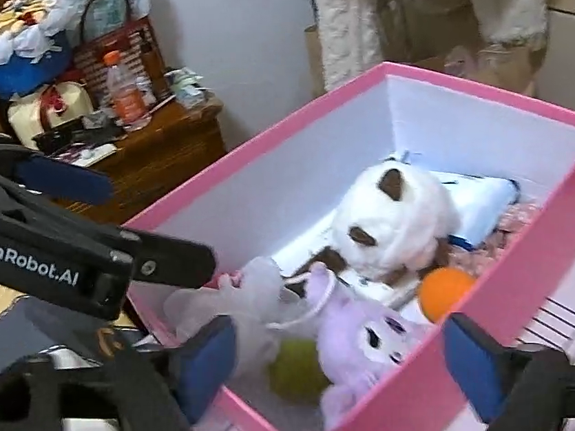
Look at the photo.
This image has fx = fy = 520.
Image-space vertical direction of the white plush toy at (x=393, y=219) relative to the purple plush: up or down?
(1) up
(2) down
1
Toward which side of the frame must the white plush toy be moved to get to the pink box at (x=263, y=194)? Select left or right.
(1) right
(2) left
2
Considering only the image's vertical axis, to reach the purple plush, which way does the pink box at (x=263, y=194) need to move?
(1) up
(2) down
2
Considering the gripper fingers open to 10 centimetres, is the white plush toy too wide to fit between them?
(1) No
(2) Yes
1
So in this shot, is the pink box at (x=263, y=194) right or left of the purple plush?
(1) right
(2) left
2
